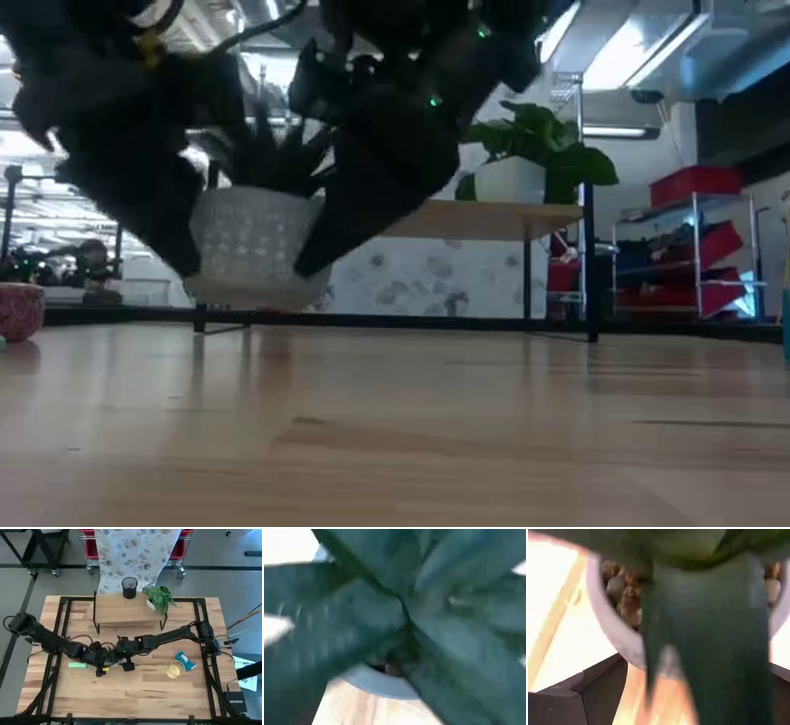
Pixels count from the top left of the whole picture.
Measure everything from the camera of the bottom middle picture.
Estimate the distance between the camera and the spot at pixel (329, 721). 146 mm.
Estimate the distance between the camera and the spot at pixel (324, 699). 150 mm.
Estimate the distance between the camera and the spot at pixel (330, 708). 148 mm.
